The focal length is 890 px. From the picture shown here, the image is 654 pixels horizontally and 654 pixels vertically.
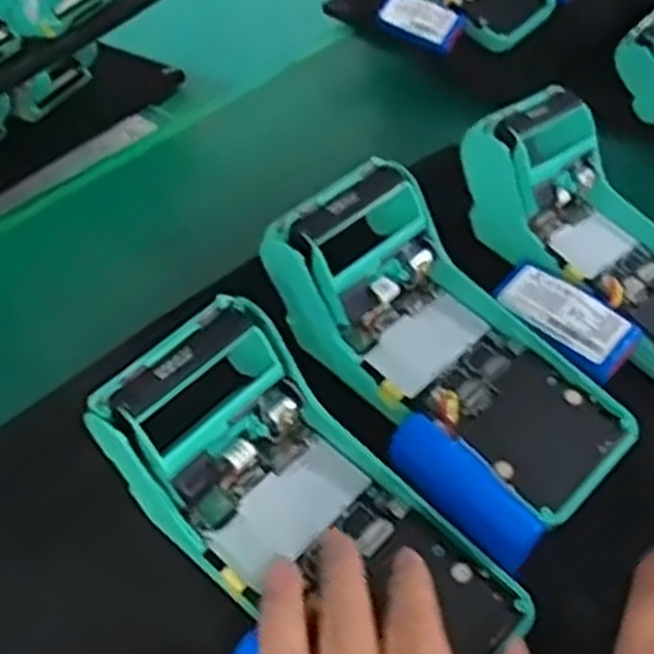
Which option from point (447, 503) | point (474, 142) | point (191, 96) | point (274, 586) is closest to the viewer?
point (274, 586)

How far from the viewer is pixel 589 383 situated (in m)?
0.396

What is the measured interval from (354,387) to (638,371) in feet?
0.469

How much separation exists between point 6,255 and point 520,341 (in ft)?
2.094

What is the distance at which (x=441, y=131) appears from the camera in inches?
32.07

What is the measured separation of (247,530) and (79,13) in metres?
0.503

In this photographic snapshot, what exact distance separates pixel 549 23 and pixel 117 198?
460mm

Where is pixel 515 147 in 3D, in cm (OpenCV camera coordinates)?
(9.3, -8.8, 43.0)

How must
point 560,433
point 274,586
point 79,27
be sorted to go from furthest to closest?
point 79,27 > point 560,433 > point 274,586

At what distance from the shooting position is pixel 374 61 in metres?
0.808

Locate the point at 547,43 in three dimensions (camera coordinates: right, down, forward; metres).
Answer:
(0.186, -0.240, 0.737)

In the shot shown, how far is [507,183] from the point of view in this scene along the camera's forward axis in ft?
1.437

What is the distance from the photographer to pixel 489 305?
0.416 meters

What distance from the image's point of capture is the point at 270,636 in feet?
0.983

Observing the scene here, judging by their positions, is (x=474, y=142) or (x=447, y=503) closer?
(x=447, y=503)

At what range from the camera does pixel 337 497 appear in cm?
36.2

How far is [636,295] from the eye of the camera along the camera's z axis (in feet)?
1.475

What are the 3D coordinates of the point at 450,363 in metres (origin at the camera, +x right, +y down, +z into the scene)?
(0.056, 0.016, 0.404)

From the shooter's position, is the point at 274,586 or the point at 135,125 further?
the point at 135,125

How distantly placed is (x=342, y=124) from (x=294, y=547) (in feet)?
1.896

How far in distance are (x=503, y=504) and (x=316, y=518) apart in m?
0.074

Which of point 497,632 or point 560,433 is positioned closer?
point 497,632

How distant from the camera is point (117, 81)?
0.820 metres
